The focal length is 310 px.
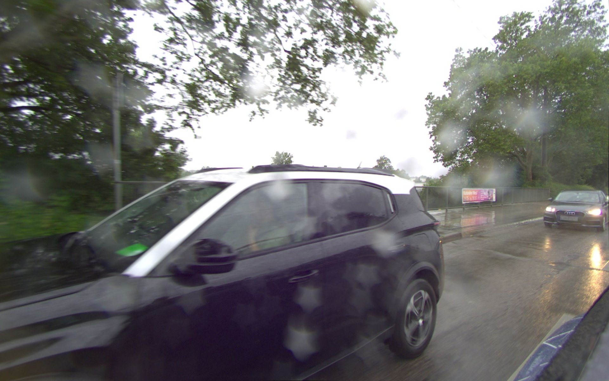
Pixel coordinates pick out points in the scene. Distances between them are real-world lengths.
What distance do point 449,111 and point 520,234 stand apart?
21.0 metres

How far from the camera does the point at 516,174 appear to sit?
30981mm

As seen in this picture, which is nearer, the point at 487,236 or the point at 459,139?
the point at 487,236

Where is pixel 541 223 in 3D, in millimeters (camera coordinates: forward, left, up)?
(12010, -9189, -1366)

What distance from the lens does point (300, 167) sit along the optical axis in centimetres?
232

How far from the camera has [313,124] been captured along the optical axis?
10495mm

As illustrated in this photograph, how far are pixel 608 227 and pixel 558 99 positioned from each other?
19.5m

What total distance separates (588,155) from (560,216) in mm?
39976

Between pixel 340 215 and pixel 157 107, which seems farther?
pixel 157 107

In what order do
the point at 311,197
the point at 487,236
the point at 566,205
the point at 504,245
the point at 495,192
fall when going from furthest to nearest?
the point at 495,192
the point at 566,205
the point at 487,236
the point at 504,245
the point at 311,197

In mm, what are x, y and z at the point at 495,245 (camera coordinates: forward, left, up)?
(7530, -4670, -1349)

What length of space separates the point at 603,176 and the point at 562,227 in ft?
197

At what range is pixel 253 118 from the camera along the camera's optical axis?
12.2m

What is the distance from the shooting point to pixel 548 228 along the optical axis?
11003 mm

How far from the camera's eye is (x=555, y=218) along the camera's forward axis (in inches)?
445

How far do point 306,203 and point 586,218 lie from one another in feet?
42.1

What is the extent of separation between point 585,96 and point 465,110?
26.8 ft

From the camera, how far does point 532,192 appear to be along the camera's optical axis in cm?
2528

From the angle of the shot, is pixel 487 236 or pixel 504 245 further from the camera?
pixel 487 236

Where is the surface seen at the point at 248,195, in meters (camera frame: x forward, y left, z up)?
(2.13, 0.35, -0.06)

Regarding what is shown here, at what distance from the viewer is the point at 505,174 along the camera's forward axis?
31823 millimetres

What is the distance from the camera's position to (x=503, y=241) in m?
8.14

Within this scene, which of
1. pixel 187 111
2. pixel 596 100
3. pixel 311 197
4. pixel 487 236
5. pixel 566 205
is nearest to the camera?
pixel 311 197
